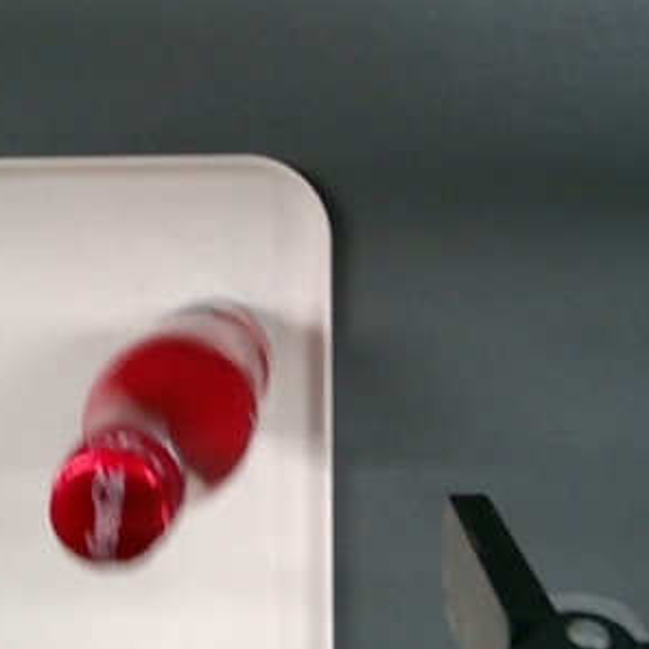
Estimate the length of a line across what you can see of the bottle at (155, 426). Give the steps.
Real size: about 4.4 cm
Opposite edges: (103, 374), (215, 486)
Apparent size = sqrt((215 - 103)^2 + (486 - 374)^2) = 158 px
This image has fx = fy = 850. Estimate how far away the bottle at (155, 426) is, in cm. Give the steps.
Depth = focal length * real size / apparent size = 850 * 4.4 / 158 = 23.7 cm
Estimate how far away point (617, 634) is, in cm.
9.3
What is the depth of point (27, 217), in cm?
36.3
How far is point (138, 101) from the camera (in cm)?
36.2
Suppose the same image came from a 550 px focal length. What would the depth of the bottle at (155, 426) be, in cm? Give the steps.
Depth = focal length * real size / apparent size = 550 * 4.4 / 158 = 15.3 cm
